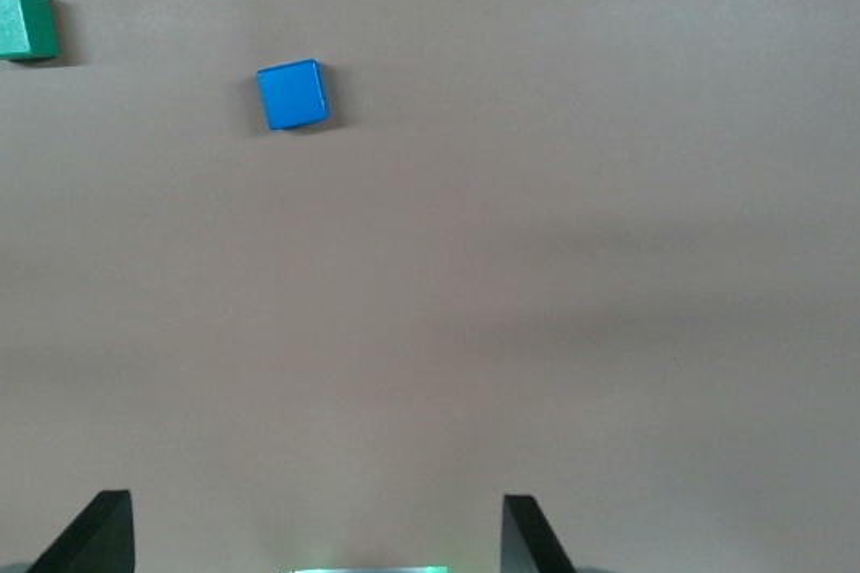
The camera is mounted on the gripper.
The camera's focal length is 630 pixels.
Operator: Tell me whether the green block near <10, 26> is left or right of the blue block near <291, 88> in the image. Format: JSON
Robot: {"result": "left"}
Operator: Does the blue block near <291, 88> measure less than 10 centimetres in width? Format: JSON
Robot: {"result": true}
